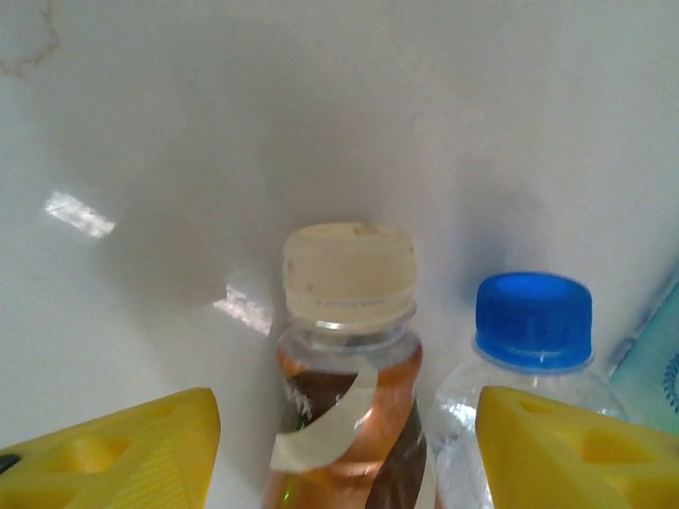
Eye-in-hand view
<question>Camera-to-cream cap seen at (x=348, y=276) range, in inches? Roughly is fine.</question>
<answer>4</answer>
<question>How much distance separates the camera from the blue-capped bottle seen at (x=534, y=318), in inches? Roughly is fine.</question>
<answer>4</answer>
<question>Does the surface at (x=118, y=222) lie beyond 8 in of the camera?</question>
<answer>no</answer>
